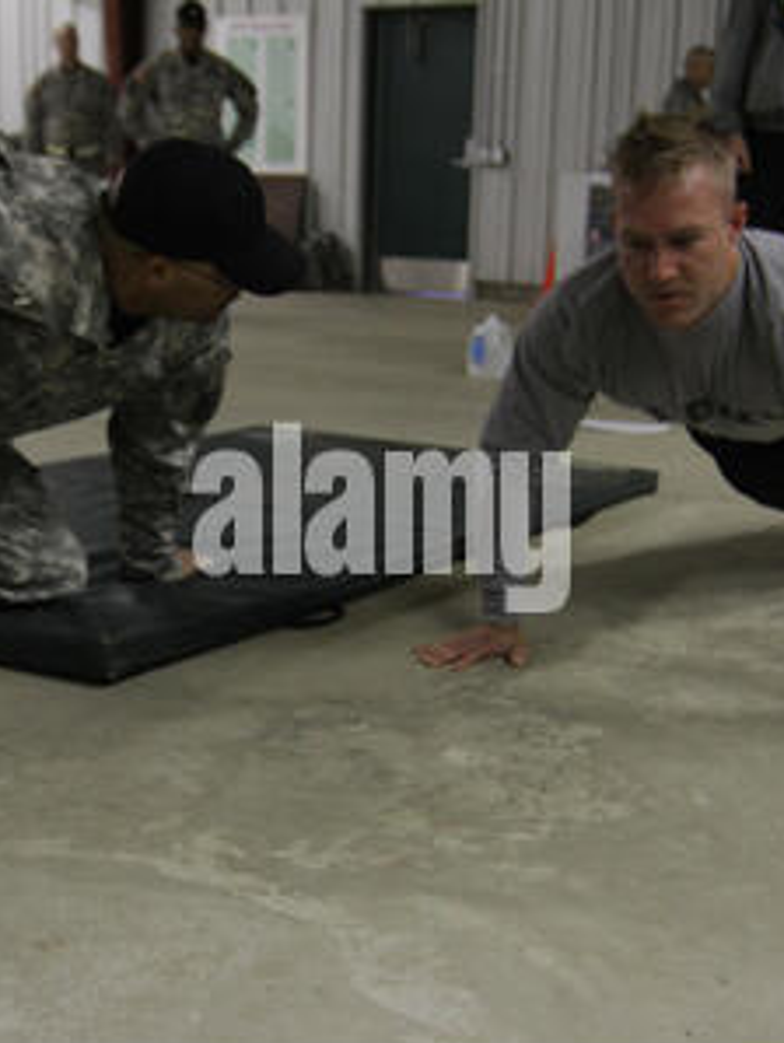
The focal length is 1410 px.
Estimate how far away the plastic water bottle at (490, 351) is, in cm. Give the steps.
Edges: (492, 313), (492, 381)
Physical span: about 26.0 cm
Span in the image = 381 - 313 = 68 px
Depth = focal length * physical span / span in the image = 1410 * 26.0 / 68 = 539.1 cm
